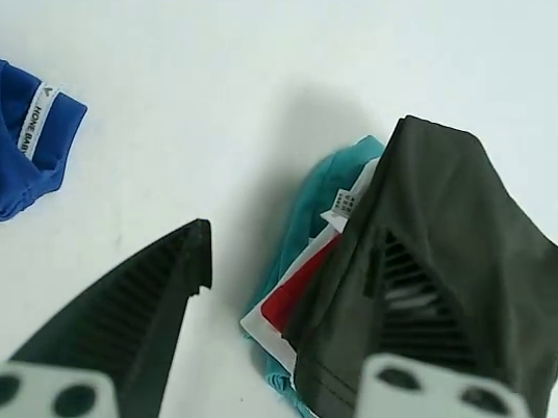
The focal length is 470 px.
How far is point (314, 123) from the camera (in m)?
0.32
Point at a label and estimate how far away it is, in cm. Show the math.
Location: (45, 96)
Edge pixels: (23, 152), (49, 85)
Apparent size = √((49 - 23)² + (152 - 85)²) = 72 px
True size ≈ 4.0 cm
Depth = focal length · true size / apparent size = 470 · 4.0 / 72 = 26.1 cm
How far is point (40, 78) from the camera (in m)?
0.28
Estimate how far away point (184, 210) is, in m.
0.28
